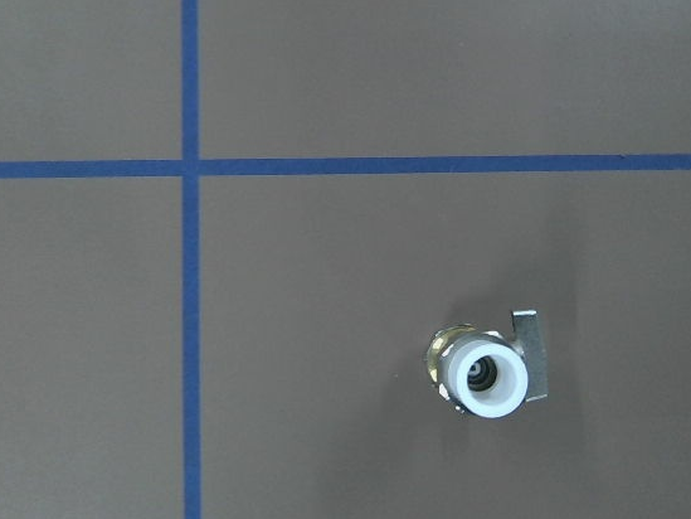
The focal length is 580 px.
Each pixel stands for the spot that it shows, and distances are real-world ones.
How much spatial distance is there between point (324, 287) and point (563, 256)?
0.153 metres

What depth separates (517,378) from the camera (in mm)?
270

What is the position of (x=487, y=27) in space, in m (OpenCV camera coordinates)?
(0.090, -0.148, 0.369)

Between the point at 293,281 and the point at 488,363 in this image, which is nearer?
the point at 488,363

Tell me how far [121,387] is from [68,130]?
16.0 centimetres

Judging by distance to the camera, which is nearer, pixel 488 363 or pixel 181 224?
pixel 488 363

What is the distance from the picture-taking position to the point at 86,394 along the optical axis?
0.360 meters

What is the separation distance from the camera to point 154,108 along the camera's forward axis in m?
0.364

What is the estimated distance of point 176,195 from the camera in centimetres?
36.3

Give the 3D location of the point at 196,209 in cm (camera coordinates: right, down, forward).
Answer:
(-9.1, -3.1, 36.3)

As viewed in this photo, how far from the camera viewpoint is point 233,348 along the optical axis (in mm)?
362

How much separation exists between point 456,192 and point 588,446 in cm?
18.1

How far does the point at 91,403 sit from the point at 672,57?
42.6 cm

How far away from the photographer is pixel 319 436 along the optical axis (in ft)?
1.185

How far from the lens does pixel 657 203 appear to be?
1.207ft

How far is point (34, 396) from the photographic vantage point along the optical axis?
35.9 cm

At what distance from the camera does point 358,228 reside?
14.35 inches

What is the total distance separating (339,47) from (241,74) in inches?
2.50

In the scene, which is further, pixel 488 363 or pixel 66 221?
pixel 66 221

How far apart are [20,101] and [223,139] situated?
0.124 meters

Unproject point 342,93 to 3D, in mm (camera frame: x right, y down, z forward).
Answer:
(-1, -104, 366)
